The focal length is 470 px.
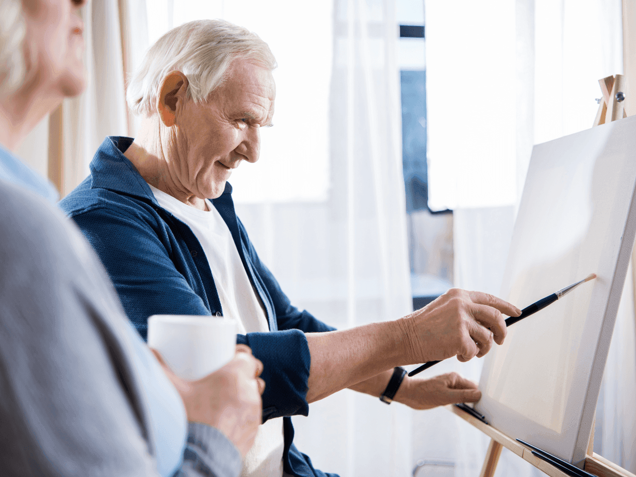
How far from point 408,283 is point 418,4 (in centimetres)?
117

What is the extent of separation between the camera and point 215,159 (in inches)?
39.4

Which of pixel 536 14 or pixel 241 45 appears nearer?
pixel 241 45

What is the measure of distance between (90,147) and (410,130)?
1284 mm

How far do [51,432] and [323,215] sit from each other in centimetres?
158

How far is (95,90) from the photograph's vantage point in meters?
1.73

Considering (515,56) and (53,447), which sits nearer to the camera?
(53,447)

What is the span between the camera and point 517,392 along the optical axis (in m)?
1.05

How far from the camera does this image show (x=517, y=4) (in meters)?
1.83

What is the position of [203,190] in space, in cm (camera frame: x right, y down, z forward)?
(-25, -11, 102)

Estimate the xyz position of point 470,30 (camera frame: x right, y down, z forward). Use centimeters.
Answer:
(60, -82, 183)

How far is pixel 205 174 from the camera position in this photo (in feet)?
3.29

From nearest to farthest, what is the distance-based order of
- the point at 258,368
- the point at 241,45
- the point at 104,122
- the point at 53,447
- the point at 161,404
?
the point at 53,447 → the point at 161,404 → the point at 258,368 → the point at 241,45 → the point at 104,122

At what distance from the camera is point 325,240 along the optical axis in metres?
1.84

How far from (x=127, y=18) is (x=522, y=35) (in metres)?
1.51

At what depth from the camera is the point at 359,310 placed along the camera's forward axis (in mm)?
1864

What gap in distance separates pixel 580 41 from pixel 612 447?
1600 millimetres

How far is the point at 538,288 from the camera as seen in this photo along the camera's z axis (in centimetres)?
110

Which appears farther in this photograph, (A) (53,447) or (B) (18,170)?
(B) (18,170)

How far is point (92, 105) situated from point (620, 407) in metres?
2.32

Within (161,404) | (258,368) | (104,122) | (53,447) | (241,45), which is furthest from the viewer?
(104,122)

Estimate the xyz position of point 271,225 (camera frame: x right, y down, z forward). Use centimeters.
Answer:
(-18, -5, 178)

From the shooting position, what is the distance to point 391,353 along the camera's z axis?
2.78 ft
